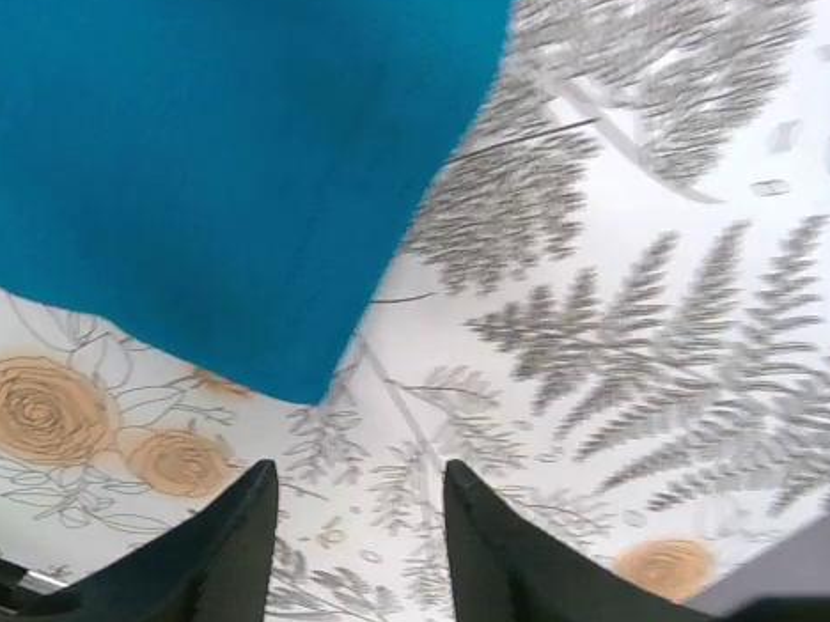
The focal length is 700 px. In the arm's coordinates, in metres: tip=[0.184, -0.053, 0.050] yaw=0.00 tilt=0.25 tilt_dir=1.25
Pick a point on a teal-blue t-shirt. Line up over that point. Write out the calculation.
Teal-blue t-shirt: pixel (149, 123)
Spot straight below the gripper: (347, 357)
Offset right in the image ≈ -0.038 m
Offset up in the image ≈ 0.063 m
Image right, in the arm's axes = (cos(yaw), sin(yaw)) = (cos(0.00), sin(0.00)) = (1.000, 0.000)
Image up, in the arm's axes = (-sin(yaw), cos(yaw)) = (0.000, 1.000)
Move = offset right * image right + offset up * image up = -0.038 * (1.000, 0.000) + 0.063 * (0.000, 1.000) = (-0.038, 0.063) m
Target = tip + move = (0.184, -0.053) + (-0.038, 0.063) = (0.146, 0.010) m
Distance to move = sqrt((-0.038)^2 + 0.063^2) = 0.074 m
Lined up before the move (within 0.02 m)? 0.074 >= 0.02, so no
